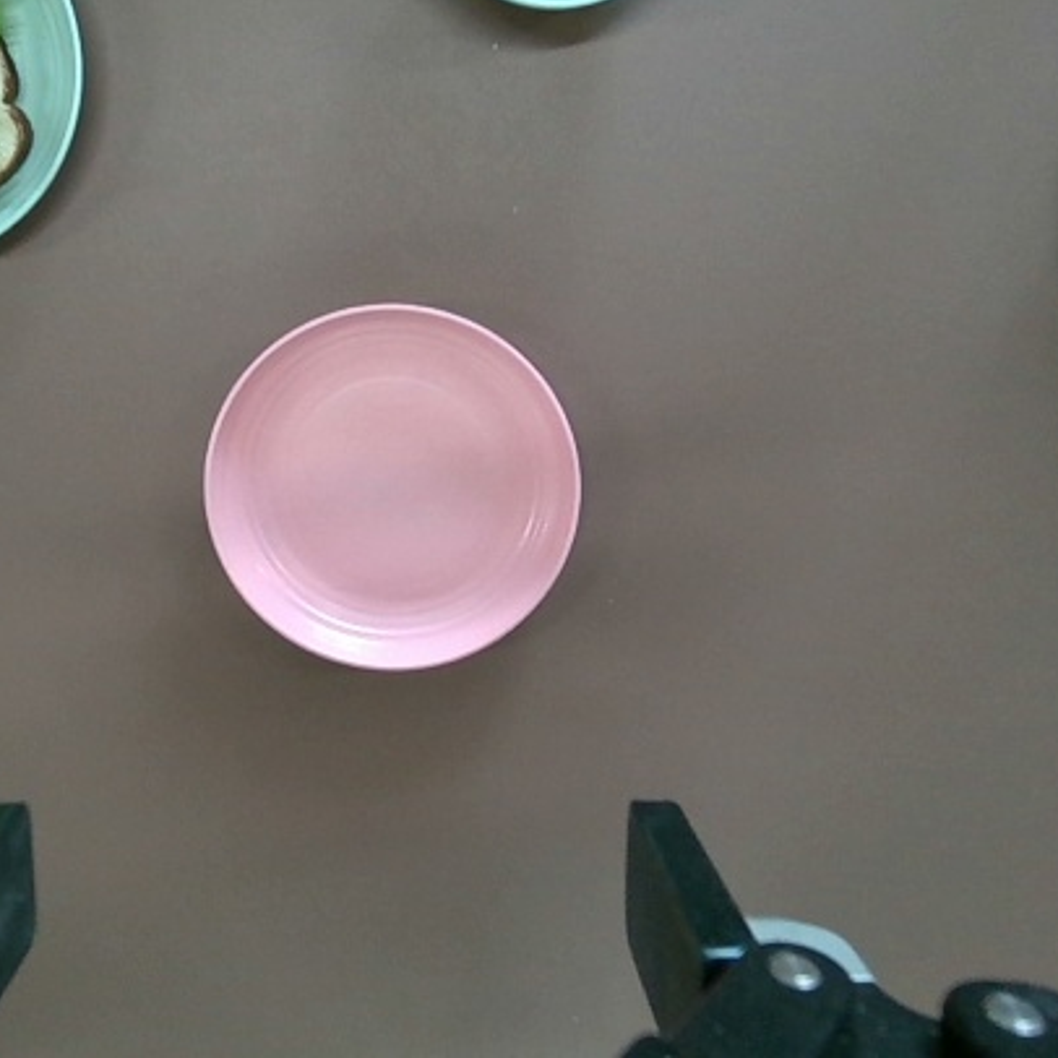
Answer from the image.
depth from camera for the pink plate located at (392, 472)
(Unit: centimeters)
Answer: 55.1 centimeters
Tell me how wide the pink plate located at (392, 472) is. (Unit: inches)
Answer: 7.7 inches
